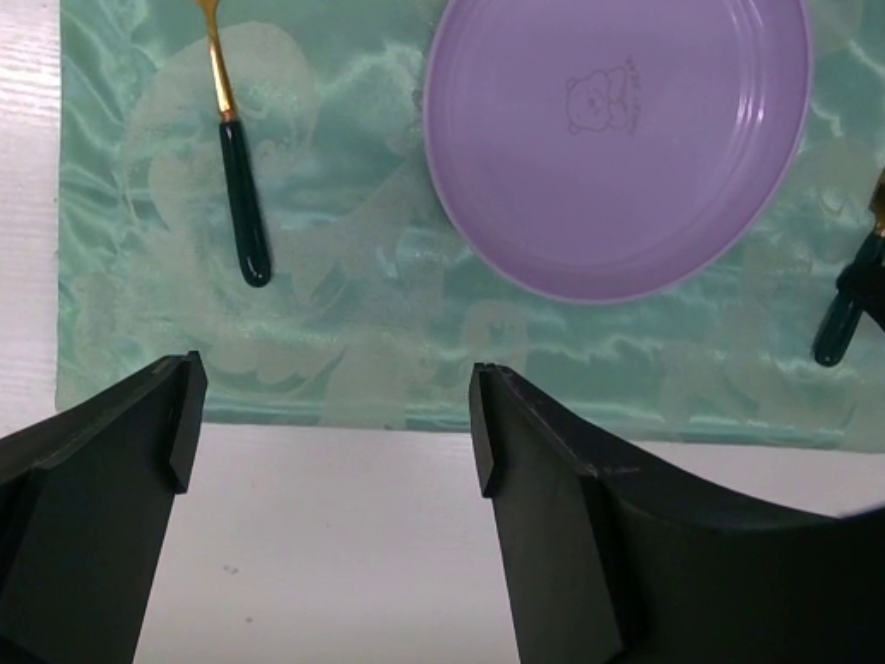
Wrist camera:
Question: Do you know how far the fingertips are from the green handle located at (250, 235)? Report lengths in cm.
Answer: 19.8 cm

